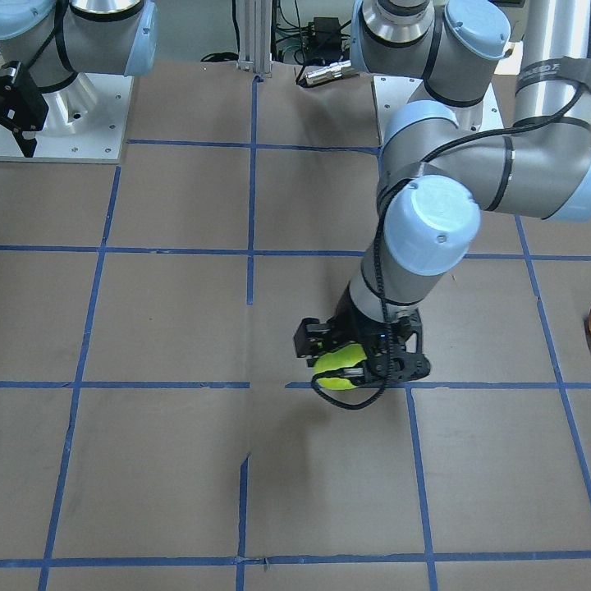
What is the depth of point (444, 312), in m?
0.934
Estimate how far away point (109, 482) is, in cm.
77.4
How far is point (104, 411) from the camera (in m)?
0.827
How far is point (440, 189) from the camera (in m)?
0.490
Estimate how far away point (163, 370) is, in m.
0.860
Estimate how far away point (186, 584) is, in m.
0.716
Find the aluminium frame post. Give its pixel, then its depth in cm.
(254, 16), 109.0 cm
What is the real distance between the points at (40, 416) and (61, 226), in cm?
33.9
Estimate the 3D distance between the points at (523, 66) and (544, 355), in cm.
48.8
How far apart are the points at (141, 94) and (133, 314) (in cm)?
50.5
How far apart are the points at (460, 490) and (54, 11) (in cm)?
94.8
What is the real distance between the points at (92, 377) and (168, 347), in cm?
11.8
